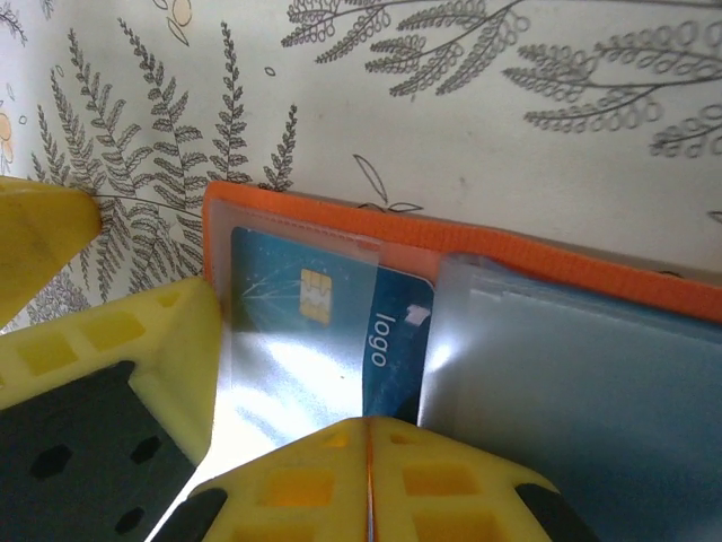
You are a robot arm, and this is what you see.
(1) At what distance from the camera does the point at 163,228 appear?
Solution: 5.2 inches.
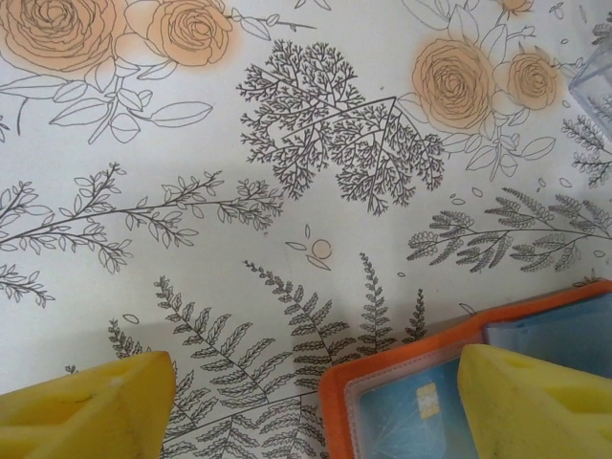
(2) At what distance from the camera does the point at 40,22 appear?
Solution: 4.7 inches.
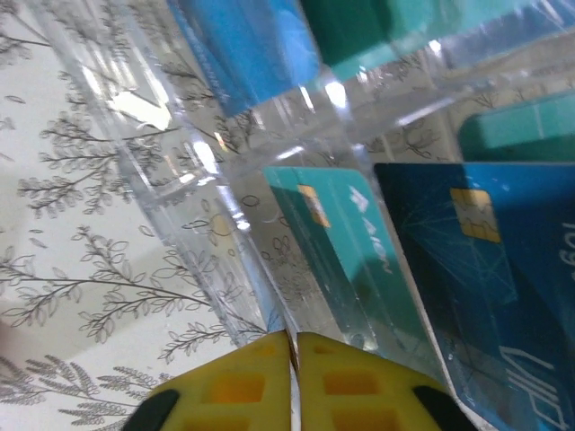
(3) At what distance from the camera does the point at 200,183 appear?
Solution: 5.0 inches.
